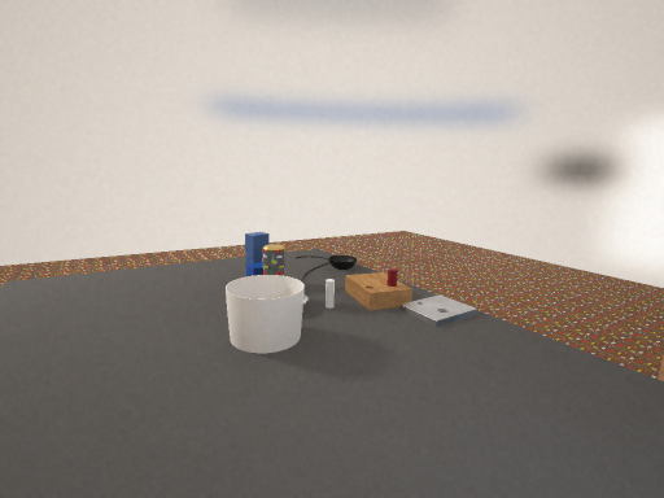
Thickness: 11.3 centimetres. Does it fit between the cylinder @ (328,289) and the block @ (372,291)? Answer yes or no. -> no
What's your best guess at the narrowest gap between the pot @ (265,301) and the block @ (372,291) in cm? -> 19.0 centimetres
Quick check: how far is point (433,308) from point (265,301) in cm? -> 41.7 centimetres
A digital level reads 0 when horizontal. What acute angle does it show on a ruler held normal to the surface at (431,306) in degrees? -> 90°
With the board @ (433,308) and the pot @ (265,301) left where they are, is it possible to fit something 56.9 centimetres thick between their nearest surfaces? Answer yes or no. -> no
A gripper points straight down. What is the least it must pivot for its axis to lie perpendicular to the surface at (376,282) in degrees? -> 1°
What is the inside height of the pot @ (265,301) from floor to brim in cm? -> 9.7 centimetres
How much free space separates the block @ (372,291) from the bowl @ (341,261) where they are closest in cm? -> 16.4 centimetres
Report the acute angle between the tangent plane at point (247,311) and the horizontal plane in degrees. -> 87°
